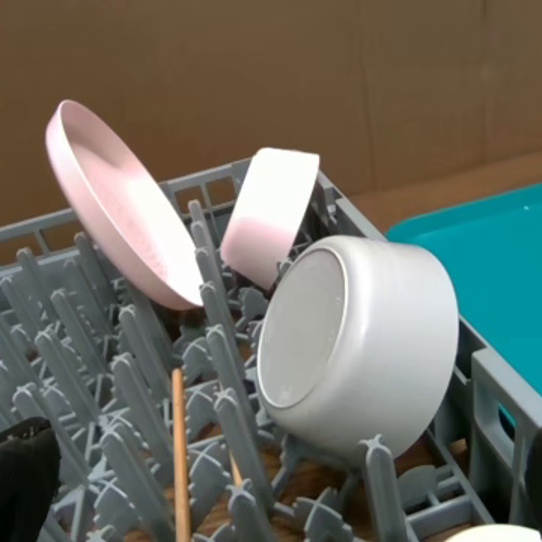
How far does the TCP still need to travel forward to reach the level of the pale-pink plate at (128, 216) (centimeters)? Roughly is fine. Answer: 31
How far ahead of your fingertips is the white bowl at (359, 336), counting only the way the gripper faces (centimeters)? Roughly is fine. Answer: 10
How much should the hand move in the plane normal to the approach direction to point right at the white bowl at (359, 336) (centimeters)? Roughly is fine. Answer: right: 3; down: 4
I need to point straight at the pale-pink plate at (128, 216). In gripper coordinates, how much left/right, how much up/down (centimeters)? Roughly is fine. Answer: left: 14; down: 6
